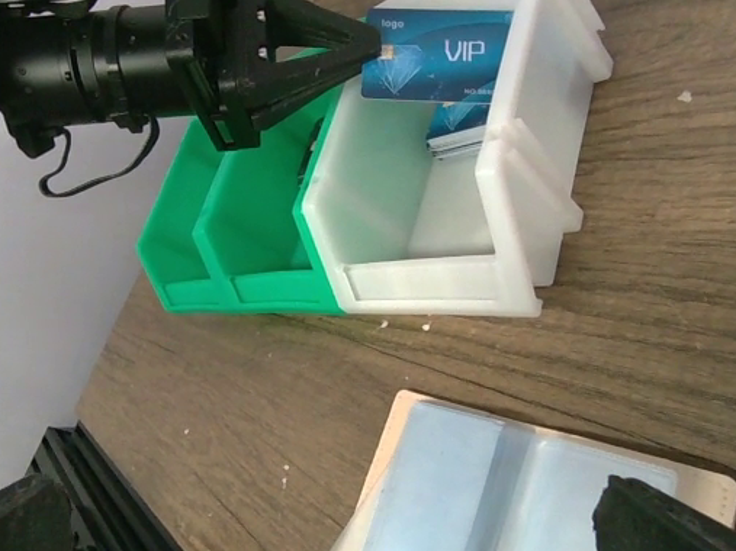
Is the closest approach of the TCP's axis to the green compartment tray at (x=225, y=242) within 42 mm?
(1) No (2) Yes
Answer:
1
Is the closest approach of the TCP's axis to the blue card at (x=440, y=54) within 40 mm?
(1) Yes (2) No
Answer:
2
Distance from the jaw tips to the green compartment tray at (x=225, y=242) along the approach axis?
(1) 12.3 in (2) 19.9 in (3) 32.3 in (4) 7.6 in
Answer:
1
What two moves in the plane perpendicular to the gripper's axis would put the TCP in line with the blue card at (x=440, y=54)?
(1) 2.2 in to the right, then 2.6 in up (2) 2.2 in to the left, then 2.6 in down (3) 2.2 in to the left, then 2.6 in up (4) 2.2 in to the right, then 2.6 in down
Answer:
1
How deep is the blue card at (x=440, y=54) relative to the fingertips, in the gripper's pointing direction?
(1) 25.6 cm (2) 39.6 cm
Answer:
1
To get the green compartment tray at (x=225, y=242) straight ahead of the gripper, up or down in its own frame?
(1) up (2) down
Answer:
2
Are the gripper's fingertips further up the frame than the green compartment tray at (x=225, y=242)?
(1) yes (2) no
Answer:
2
